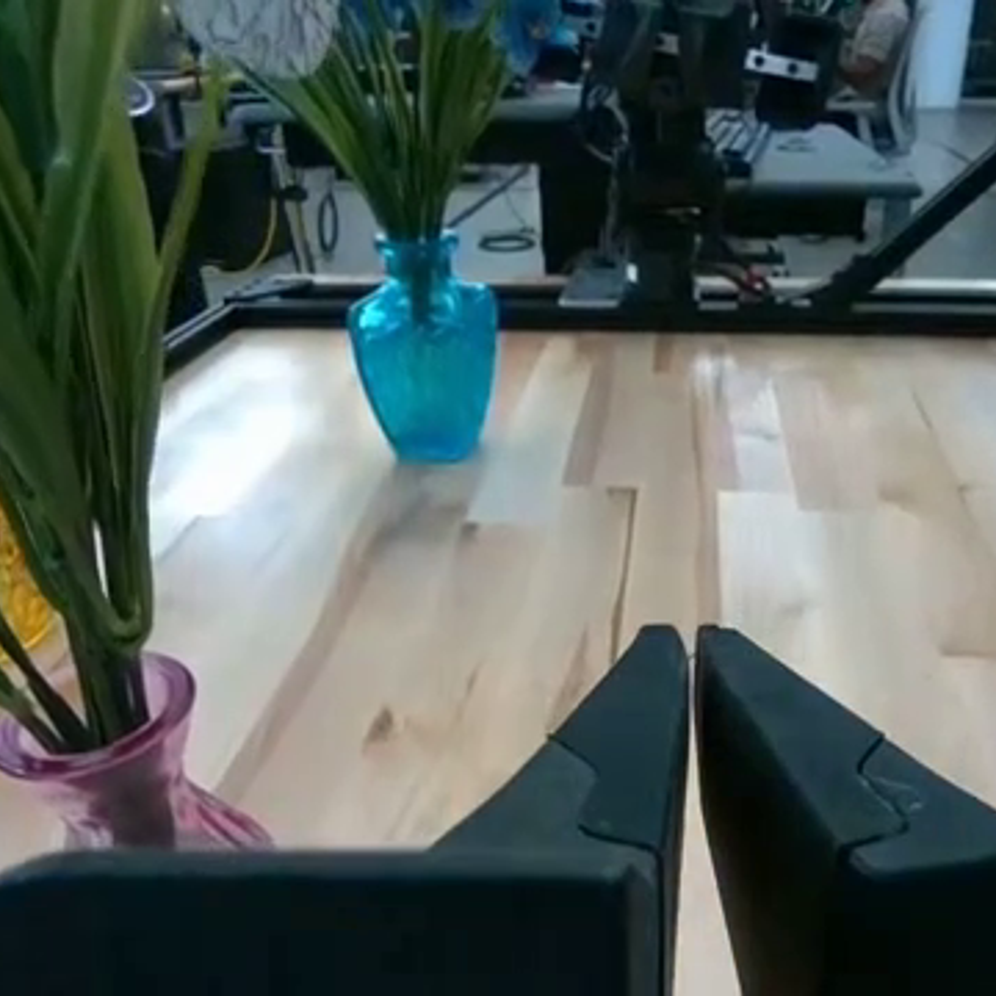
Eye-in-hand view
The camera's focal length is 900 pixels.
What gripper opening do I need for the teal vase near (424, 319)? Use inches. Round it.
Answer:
Somewhere near 3 inches.
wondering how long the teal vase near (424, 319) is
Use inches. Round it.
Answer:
Maybe 5 inches.
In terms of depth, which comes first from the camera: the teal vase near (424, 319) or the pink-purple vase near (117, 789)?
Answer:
Should be the pink-purple vase.
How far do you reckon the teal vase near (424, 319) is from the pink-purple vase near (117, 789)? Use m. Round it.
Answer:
They're about 0.37 meters apart.
